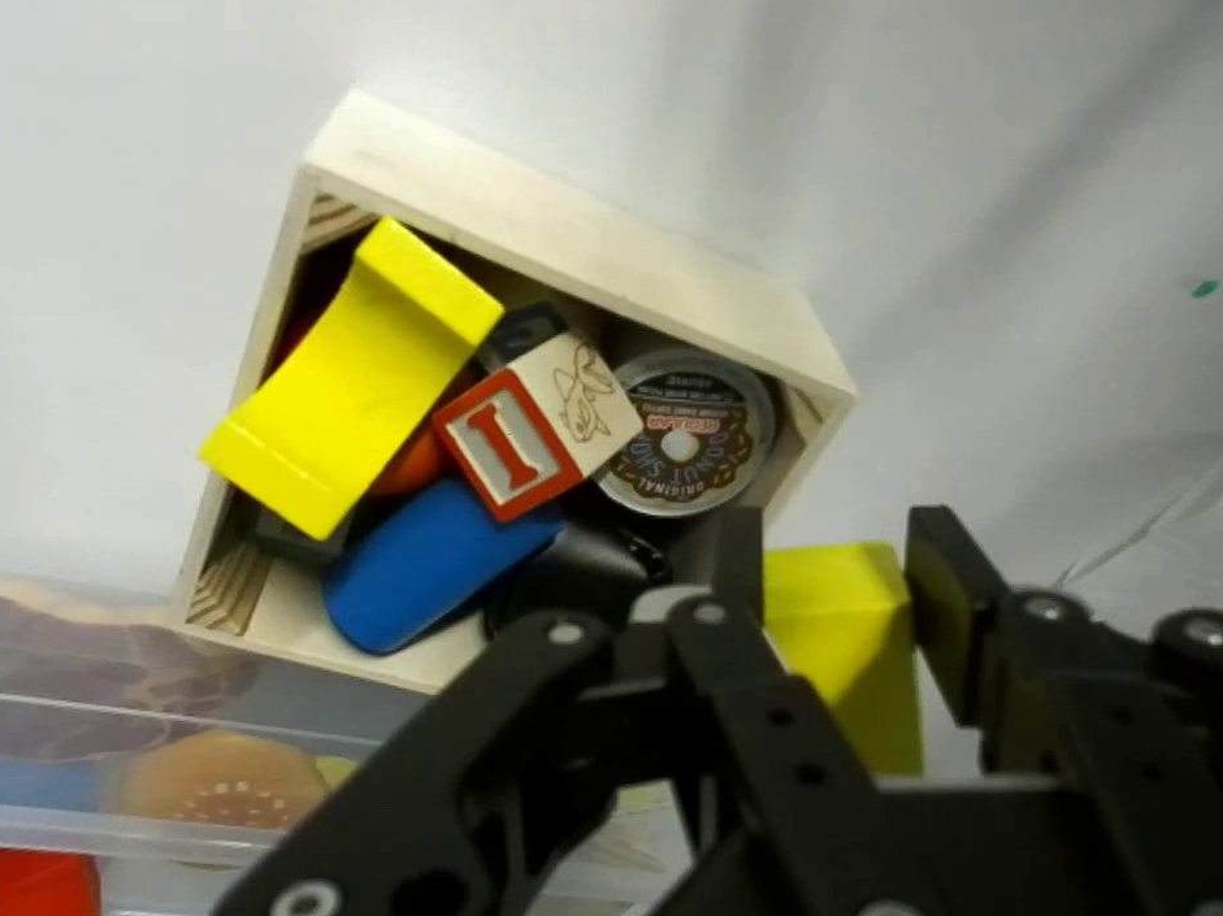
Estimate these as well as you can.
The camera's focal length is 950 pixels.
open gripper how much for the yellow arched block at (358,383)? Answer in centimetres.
roughly 3.0 centimetres
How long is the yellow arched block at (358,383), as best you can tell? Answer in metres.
0.062 metres, roughly.
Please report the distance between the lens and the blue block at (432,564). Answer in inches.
That's 9.4 inches.
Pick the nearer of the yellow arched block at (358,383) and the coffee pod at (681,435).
The yellow arched block is closer to the camera.
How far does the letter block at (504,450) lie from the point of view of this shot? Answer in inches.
Its depth is about 8.5 inches.
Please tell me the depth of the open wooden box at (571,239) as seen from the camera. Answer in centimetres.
About 21.9 centimetres.
